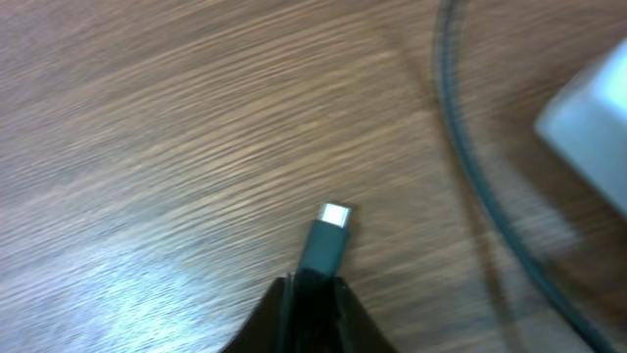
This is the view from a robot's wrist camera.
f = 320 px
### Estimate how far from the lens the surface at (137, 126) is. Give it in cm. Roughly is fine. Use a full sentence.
The surface at (137, 126) has a depth from the camera of 13 centimetres.

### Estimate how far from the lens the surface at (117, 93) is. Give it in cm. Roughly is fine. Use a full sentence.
The surface at (117, 93) has a depth from the camera of 14 centimetres.

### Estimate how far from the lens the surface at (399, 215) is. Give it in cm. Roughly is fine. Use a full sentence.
The surface at (399, 215) has a depth from the camera of 11 centimetres.

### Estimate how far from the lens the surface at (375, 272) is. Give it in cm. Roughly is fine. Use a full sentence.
The surface at (375, 272) has a depth from the camera of 10 centimetres.

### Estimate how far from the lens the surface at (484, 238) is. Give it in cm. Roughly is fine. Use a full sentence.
The surface at (484, 238) has a depth from the camera of 10 centimetres.

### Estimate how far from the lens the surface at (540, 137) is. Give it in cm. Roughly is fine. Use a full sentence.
The surface at (540, 137) has a depth from the camera of 11 centimetres.

